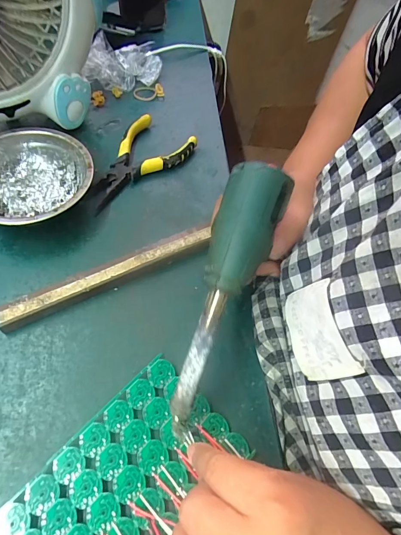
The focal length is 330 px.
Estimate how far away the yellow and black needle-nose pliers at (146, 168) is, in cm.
36.9
